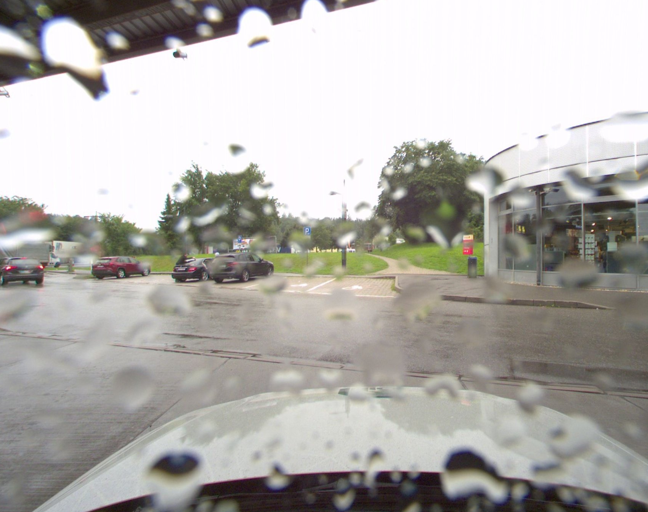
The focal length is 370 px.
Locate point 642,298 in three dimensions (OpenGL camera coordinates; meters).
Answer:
(8.70, -1.16, -9.27)

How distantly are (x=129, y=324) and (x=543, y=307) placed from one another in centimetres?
981

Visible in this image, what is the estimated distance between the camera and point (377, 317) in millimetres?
8304

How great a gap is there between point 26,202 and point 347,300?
73890 millimetres

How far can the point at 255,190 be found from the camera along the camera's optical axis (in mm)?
52950

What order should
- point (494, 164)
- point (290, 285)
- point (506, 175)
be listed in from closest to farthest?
point (506, 175), point (494, 164), point (290, 285)

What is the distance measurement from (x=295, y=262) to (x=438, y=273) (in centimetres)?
1439

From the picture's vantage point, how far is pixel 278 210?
187ft

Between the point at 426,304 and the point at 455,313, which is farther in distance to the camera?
the point at 426,304

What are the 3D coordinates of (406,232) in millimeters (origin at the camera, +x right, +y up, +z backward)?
(12256, 3386, -52955)

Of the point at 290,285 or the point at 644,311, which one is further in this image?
the point at 290,285

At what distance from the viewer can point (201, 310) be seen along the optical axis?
10.5 meters

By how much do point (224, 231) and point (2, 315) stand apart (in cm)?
5289

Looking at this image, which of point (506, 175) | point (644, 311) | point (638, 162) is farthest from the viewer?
point (506, 175)

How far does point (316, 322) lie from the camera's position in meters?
8.04

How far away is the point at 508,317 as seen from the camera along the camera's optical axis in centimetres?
773

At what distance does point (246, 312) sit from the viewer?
9819 mm

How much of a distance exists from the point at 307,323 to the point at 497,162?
1187 centimetres

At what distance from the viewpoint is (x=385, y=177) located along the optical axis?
44.8 m

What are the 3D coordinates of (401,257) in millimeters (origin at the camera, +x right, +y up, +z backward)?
(7167, -139, -33123)

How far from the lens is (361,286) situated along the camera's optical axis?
16.3 m

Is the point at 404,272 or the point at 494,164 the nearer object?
the point at 494,164

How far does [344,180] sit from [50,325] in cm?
1795
